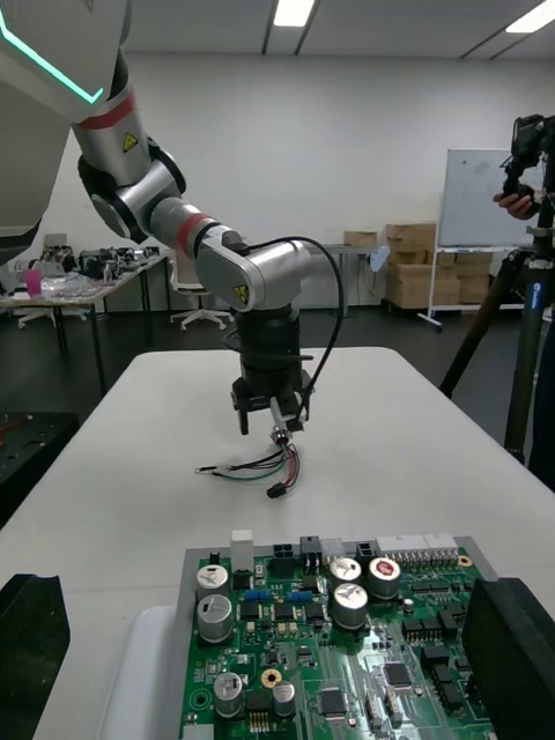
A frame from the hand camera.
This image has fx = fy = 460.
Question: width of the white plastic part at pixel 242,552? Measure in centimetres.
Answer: 1.3 centimeters.

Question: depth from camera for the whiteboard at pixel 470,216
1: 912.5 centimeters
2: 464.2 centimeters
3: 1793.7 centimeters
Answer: 2

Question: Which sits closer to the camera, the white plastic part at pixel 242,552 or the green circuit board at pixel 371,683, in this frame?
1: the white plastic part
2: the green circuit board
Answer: 2

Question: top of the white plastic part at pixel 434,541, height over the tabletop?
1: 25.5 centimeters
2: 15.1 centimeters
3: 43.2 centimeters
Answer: 2

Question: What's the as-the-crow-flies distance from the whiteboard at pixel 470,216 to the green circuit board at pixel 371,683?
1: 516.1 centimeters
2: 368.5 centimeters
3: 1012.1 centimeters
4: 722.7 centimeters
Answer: 1

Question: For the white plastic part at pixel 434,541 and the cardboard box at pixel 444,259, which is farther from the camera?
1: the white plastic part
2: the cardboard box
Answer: 2

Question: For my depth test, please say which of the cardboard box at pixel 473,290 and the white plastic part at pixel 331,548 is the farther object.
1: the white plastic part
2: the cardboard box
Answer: 2

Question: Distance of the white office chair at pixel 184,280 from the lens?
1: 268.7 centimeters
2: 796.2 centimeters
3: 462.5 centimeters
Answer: 3

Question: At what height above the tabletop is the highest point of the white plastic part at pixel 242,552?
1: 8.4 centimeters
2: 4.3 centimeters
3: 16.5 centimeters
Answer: 3

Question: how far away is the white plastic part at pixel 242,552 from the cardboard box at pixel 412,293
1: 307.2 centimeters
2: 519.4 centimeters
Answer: 2

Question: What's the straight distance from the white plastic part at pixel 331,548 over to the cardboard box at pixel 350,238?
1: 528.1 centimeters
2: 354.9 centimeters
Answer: 1

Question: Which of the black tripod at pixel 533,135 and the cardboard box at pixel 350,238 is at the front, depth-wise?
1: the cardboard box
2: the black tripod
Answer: 2

